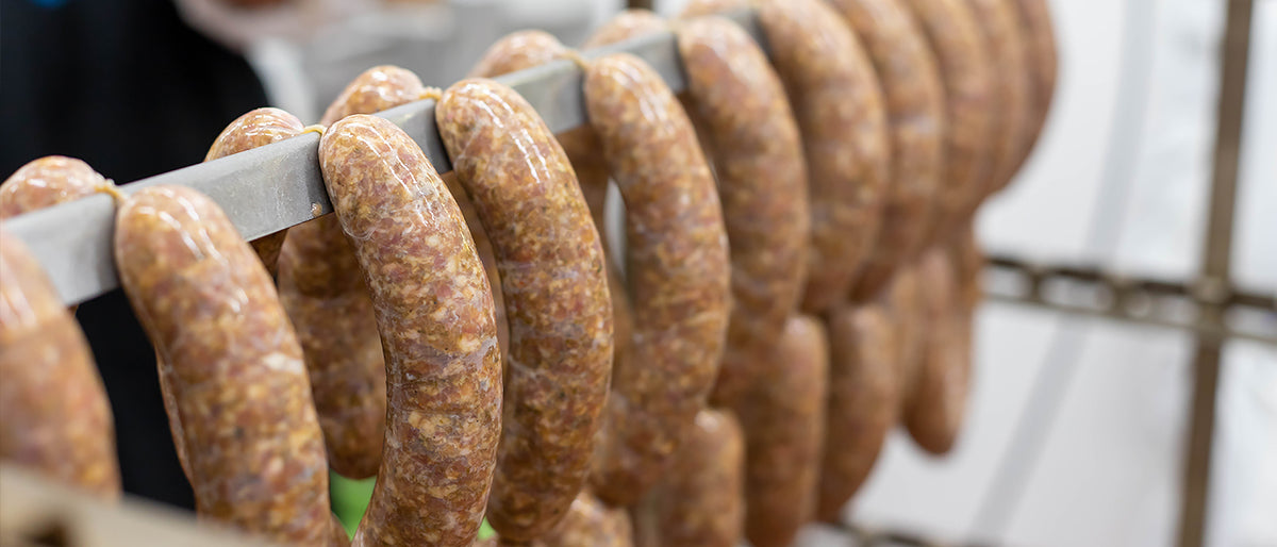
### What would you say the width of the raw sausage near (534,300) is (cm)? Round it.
3 cm

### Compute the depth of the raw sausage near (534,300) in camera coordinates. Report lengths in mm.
601 mm

